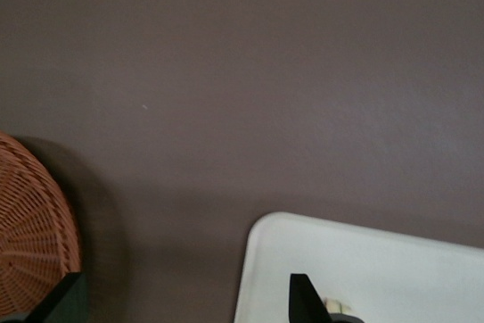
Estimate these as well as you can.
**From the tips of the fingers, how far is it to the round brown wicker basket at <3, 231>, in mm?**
332

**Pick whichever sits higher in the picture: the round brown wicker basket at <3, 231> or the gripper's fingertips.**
the round brown wicker basket at <3, 231>

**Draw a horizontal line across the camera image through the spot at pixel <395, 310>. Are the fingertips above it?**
yes

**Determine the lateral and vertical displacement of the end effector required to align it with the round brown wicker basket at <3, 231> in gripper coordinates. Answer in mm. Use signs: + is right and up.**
(-233, -61)

